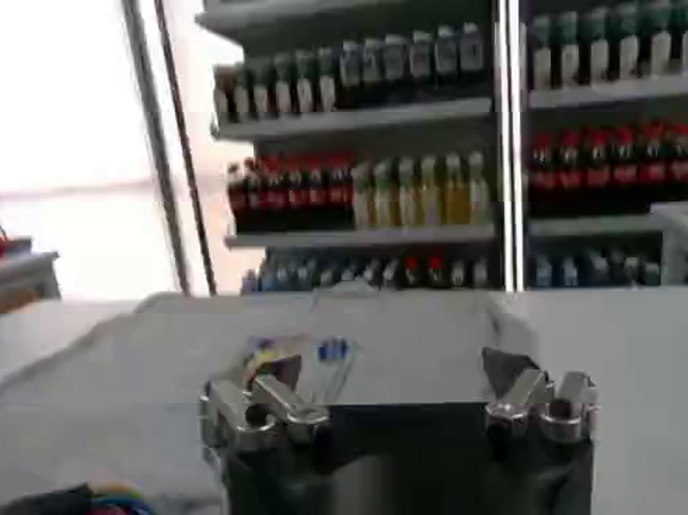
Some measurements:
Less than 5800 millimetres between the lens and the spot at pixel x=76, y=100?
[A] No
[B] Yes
B
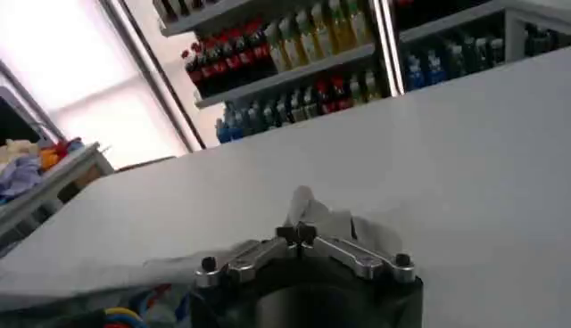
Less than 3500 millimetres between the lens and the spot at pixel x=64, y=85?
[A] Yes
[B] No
A
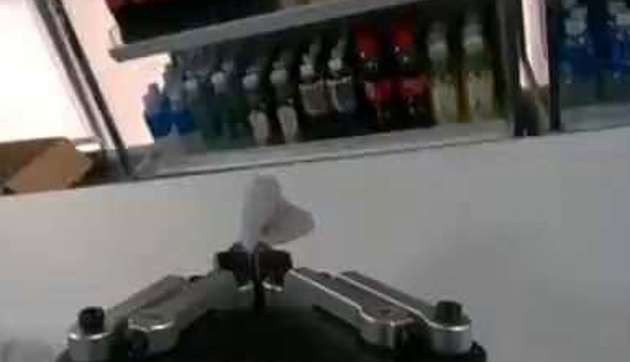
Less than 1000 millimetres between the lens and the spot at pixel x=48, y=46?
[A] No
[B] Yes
A
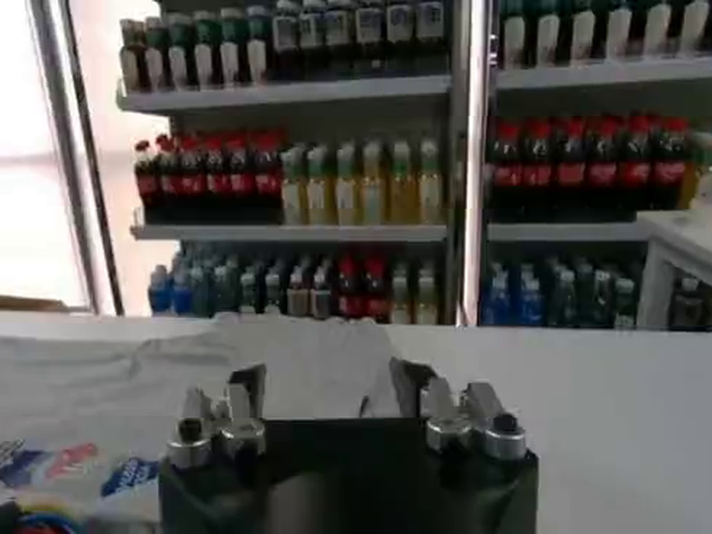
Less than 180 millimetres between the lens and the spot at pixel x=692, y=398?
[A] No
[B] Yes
A
